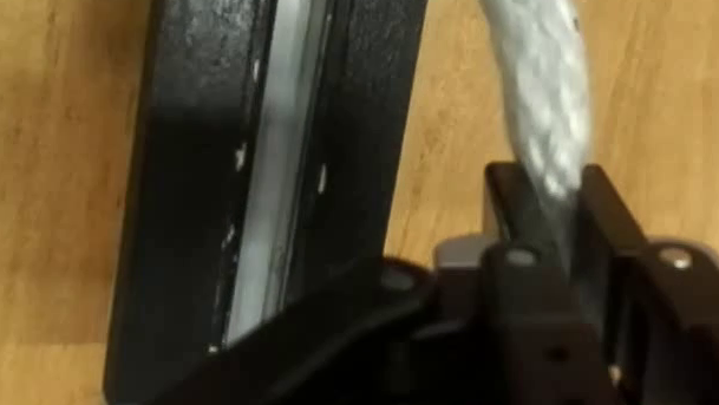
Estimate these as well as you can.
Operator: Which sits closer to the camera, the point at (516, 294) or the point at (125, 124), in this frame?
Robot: point at (516, 294)
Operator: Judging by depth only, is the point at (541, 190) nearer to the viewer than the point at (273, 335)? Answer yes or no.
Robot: No.
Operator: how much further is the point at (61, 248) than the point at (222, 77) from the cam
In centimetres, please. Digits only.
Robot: 6
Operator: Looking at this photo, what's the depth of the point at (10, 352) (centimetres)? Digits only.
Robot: 26
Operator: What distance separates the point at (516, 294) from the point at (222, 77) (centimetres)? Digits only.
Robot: 11
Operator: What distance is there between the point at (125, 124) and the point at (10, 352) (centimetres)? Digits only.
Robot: 8
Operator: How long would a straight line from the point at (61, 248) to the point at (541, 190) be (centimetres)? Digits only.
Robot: 16
